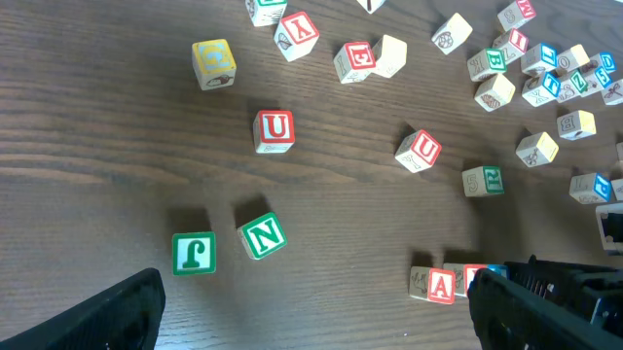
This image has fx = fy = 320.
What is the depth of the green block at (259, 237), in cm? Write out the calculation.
Actual size: about 3.2 cm
Opposite edges: (245, 245), (281, 227)
Size in the image = sqrt((281 - 245)^2 + (245 - 227)^2) = 40 px
Depth = focal length * actual size / size in the image = 320 * 3.2 / 40 = 25.6 cm
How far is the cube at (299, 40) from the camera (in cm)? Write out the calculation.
Actual size: about 4.1 cm
Opposite edges: (283, 18), (308, 53)
Size in the image = sqrt((308 - 283)^2 + (53 - 18)^2) = 43 px
Depth = focal length * actual size / size in the image = 320 * 4.1 / 43 = 30.5 cm
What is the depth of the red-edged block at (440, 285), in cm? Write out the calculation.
Actual size: about 3.0 cm
Opposite edges: (440, 302), (442, 269)
Size in the image = sqrt((442 - 440)^2 + (302 - 269)^2) = 33 px
Depth = focal length * actual size / size in the image = 320 * 3.0 / 33 = 29.1 cm
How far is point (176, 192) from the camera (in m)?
0.266
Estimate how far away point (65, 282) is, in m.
0.228
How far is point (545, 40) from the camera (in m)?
0.492
